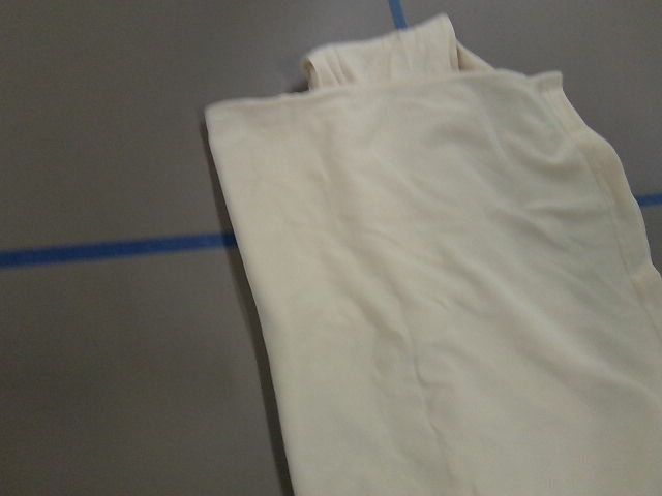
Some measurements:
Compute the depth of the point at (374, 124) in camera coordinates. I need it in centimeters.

32 centimeters

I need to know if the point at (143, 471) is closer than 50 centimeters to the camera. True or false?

true

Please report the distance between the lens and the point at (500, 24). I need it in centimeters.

40 centimeters

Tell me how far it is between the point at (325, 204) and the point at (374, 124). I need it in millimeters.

68 millimeters

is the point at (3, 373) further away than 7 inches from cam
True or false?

true

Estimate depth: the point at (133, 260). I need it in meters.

0.27 meters

